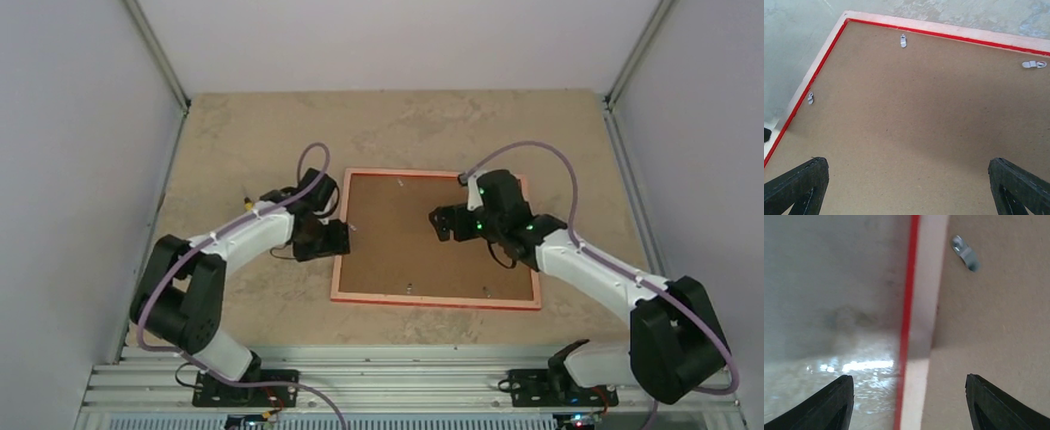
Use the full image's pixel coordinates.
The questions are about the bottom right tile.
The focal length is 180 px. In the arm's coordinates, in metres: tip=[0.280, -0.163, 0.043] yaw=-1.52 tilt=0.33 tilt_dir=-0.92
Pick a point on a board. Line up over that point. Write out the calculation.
Board: pixel (987, 327)
Going straight down, the gripper lands at: (897, 358)
Offset right in the image ≈ 0.072 m
Offset up in the image ≈ 0.018 m
Image right, in the arm's axes = (cos(yaw), sin(yaw)) = (cos(-1.52), sin(-1.52)) = (0.051, -0.999)
Image up, in the arm's axes = (-sin(yaw), cos(yaw)) = (0.999, 0.051)
Move = offset right · image right + offset up · image up = 0.072 · (0.051, -0.999) + 0.018 · (0.999, 0.051) = (0.022, -0.071) m
Target = tip + move = (0.280, -0.163) + (0.022, -0.071) = (0.302, -0.234) m
Distance to move = √(0.022² + (-0.071)²) = 0.074 m
Already lined up (within 0.02 m)? 0.074 ≥ 0.02, so no
